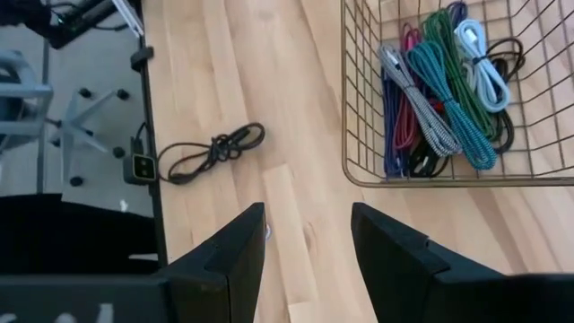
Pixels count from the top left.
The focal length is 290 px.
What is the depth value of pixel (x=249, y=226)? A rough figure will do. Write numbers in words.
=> eight centimetres
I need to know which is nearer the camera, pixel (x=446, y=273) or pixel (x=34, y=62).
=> pixel (x=446, y=273)
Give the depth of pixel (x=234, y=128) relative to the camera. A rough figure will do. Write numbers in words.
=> forty-eight centimetres
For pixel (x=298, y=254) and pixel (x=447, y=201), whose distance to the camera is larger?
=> pixel (x=298, y=254)
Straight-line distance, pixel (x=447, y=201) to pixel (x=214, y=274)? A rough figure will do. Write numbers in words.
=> thirty-six centimetres
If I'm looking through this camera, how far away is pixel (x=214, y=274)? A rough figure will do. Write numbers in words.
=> six centimetres
